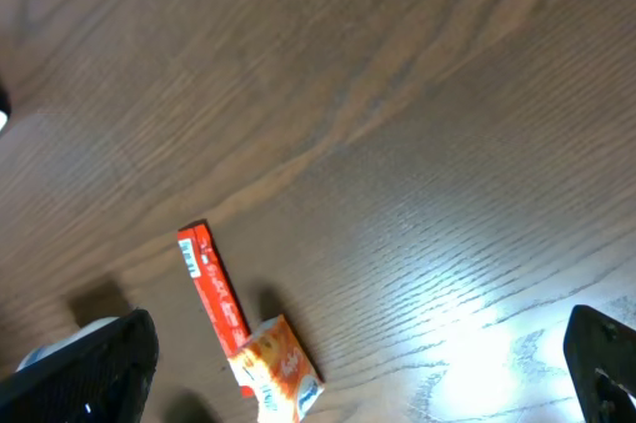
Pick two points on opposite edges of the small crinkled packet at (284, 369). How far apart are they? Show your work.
True span: about 5.0 cm
Edge pixels: (252, 388), (306, 357)
Apparent span = sqrt((306 - 252)^2 + (388 - 357)^2) = 62 px
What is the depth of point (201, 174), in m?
0.328
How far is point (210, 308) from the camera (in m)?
0.345
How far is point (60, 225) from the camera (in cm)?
38.9
